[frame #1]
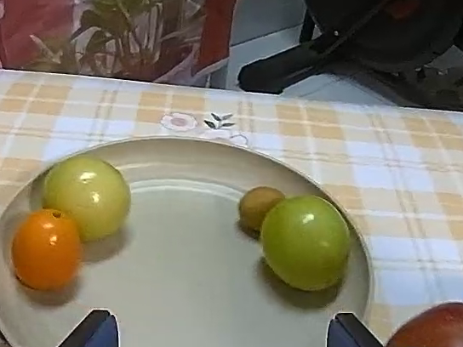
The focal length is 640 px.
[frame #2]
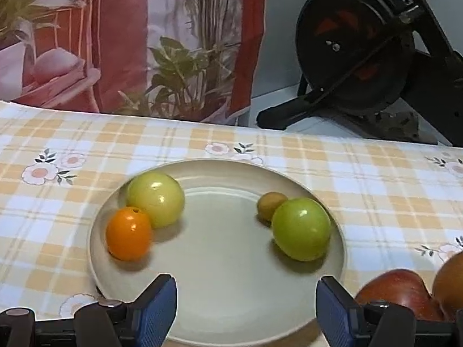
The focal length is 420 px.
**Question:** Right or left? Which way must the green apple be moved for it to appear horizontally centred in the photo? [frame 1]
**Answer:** left

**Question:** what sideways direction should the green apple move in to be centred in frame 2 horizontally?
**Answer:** left

